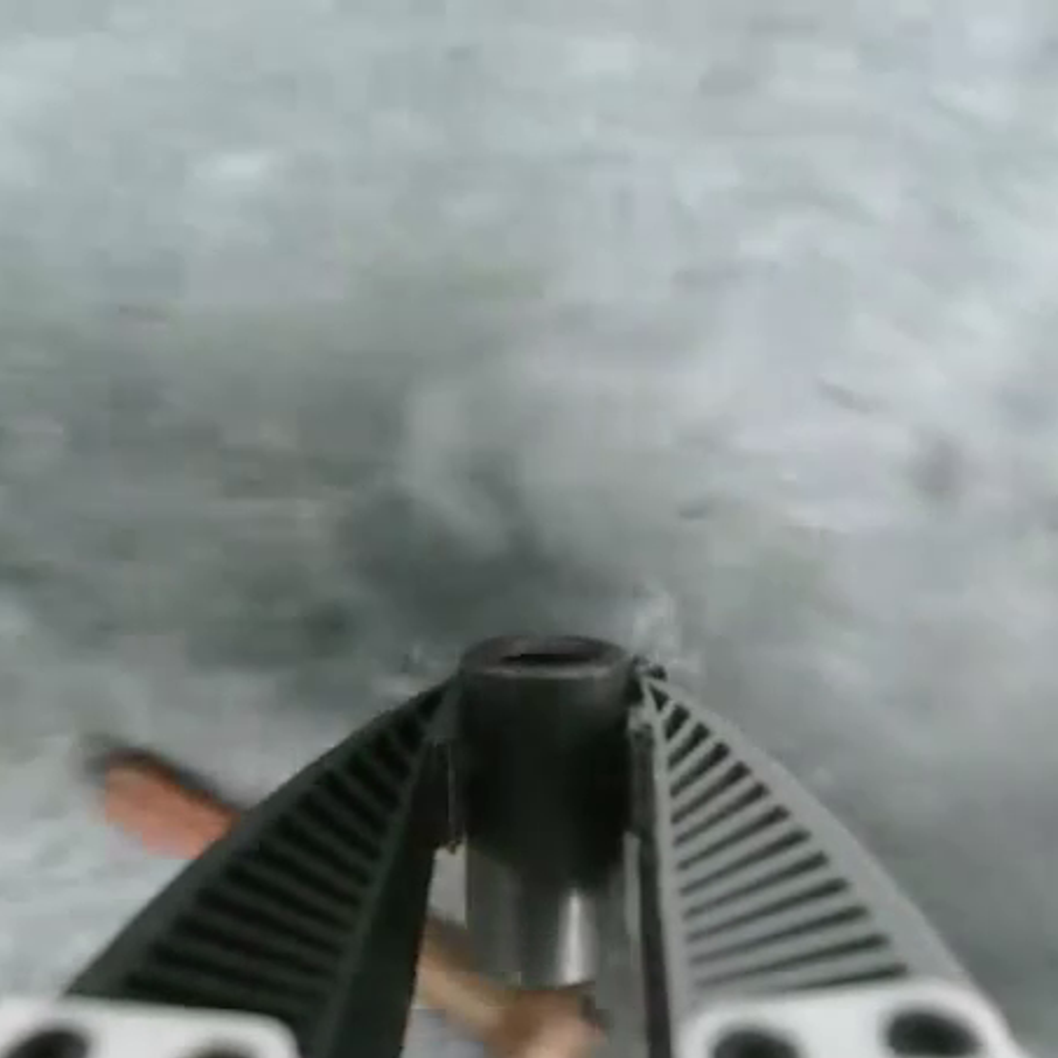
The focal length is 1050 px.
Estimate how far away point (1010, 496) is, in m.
0.147
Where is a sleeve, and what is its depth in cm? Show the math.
Pixel: (545, 743)
Edge pixels: (546, 638), (546, 986)
Size in the image = 986 − 638 = 348 px
True size ≈ 3.8 cm
Distance = focal length × true size / size in the image = 1050 × 3.8 / 348 = 11.5 cm
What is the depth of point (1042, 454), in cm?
14.7
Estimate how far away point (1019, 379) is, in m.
0.146
